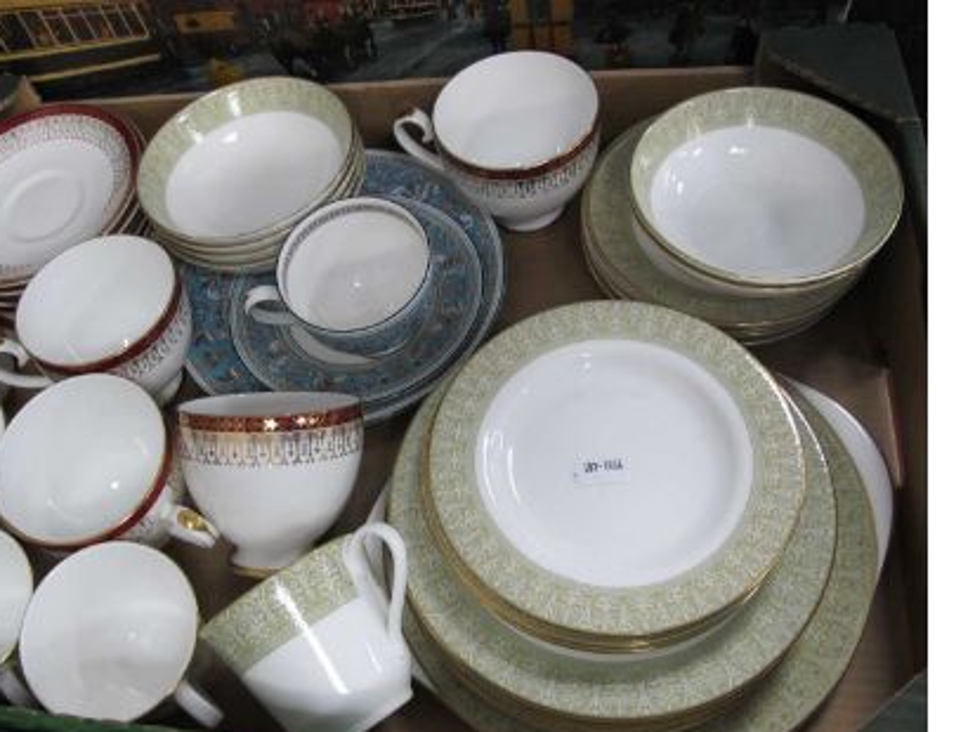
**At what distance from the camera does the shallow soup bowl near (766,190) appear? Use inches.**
I'd estimate 30.3 inches.

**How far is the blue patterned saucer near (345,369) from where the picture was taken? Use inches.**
I'd say 31.2 inches.

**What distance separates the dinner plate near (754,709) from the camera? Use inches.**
Maybe 26.1 inches.

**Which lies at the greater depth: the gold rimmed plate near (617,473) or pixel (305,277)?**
Pixel (305,277), by depth.

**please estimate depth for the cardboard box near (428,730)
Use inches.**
It's roughly 28.4 inches from the lens.

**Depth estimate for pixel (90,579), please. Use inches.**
30.9 inches or so.

